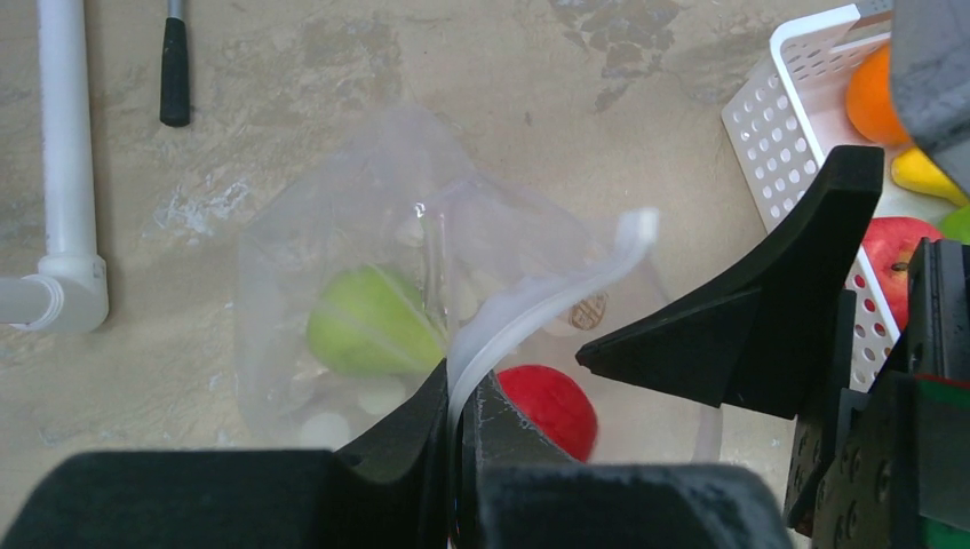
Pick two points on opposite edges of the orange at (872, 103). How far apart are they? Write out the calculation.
Actual size ≈ 6.0 cm
Edges: (863, 62), (882, 144)
Apparent size = √((882 - 863)² + (144 - 62)²) = 84 px
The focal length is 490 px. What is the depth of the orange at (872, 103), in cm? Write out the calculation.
Depth = focal length · actual size / apparent size = 490 · 6.0 / 84 = 35.0 cm
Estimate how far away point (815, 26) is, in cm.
29.6
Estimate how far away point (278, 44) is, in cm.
36.8
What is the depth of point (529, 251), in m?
0.345
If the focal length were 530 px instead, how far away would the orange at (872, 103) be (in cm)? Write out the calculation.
Depth = focal length · actual size / apparent size = 530 · 6.0 / 84 = 37.9 cm
